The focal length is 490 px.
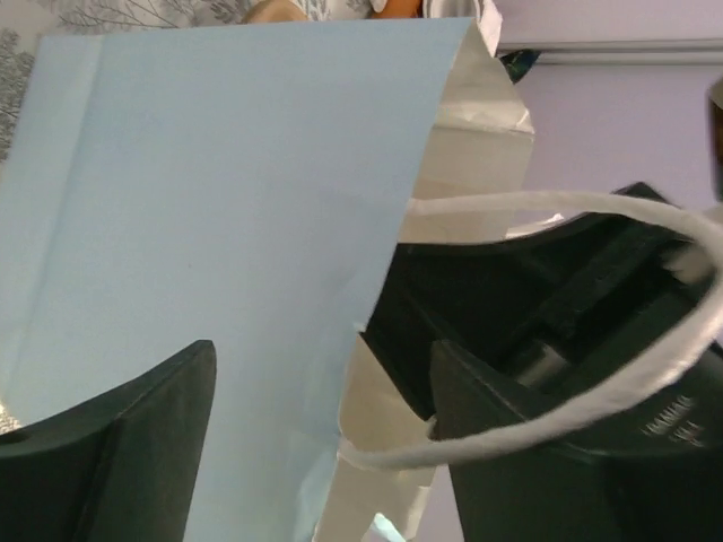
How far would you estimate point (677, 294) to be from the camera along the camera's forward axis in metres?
0.137

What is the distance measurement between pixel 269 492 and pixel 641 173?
2.556ft

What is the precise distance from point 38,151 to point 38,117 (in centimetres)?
2.3

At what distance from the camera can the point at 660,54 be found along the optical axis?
75.1 centimetres

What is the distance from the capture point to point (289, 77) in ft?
0.600

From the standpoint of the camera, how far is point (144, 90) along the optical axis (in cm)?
22.3

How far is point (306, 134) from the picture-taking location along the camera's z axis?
0.175m

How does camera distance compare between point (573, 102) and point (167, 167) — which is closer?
point (167, 167)

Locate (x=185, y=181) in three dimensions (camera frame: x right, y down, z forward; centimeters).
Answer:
(-7.4, -3.8, 19.9)

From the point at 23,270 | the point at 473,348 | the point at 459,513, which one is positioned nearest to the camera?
the point at 459,513

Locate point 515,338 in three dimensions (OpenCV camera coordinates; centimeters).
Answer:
(4.9, 2.1, 15.7)

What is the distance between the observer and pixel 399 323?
0.595 ft

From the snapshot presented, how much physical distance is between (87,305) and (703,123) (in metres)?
0.837

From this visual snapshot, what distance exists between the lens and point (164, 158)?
208 mm

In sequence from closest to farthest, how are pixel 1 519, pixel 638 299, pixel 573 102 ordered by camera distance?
pixel 1 519 < pixel 638 299 < pixel 573 102

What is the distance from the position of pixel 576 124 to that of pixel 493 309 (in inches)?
29.57

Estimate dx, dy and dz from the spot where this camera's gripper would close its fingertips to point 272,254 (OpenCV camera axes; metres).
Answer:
(-0.020, -0.026, 0.025)

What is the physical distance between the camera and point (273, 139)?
0.595 ft

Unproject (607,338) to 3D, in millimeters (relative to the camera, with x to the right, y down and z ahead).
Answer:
(70, 19, 142)

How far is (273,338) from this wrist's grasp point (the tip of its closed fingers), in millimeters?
27

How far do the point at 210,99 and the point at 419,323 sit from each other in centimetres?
12.6

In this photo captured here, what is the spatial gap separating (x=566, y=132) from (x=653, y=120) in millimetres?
120

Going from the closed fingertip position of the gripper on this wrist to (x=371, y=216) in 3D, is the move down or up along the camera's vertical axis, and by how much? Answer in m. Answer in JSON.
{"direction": "up", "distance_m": 0.038}

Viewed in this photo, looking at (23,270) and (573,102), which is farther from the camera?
(573,102)

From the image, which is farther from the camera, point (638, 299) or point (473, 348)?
point (473, 348)

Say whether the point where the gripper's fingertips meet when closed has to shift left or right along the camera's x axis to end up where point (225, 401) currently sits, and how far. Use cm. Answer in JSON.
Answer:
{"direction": "left", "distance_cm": 3.8}

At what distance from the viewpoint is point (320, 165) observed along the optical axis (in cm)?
17.1
